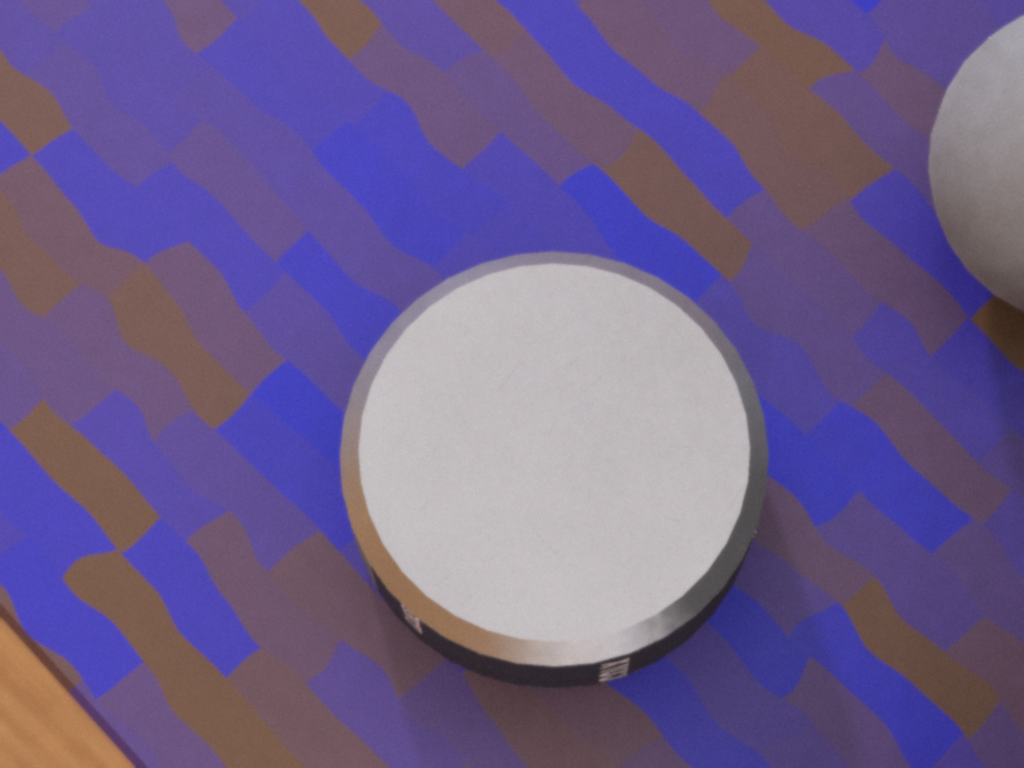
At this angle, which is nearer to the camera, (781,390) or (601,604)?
(601,604)

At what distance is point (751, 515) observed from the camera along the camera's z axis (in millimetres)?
479

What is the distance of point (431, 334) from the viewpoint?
1.602ft

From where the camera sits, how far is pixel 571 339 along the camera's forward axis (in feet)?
1.600

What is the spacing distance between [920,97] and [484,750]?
17.3 cm

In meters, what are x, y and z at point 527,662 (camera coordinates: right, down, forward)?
(0.003, 0.054, 0.473)

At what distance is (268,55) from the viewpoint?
1.784ft

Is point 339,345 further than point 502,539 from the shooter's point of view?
Yes

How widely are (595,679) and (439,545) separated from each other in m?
0.045

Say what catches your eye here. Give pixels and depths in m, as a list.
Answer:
- can (554, 468): 0.480 m

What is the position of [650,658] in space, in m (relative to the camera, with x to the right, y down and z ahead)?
(0.028, 0.055, 0.491)

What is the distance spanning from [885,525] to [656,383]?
64mm

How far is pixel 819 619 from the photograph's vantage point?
1.662 ft

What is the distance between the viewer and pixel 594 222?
1.745ft

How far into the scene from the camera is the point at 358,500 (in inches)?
18.90

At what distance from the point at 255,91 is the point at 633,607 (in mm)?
151

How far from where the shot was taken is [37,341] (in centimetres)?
52.5
